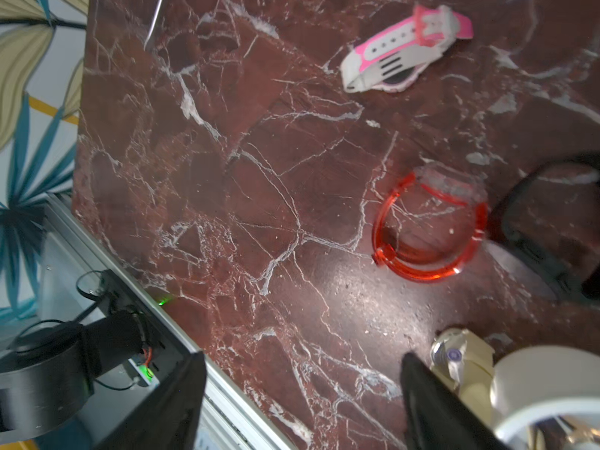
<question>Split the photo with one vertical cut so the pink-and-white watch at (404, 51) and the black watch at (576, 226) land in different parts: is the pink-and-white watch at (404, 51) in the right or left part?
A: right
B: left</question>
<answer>B</answer>
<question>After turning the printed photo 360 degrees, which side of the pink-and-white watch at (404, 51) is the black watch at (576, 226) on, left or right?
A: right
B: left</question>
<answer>A</answer>
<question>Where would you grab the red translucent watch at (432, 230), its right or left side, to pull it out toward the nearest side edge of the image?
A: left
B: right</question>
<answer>B</answer>
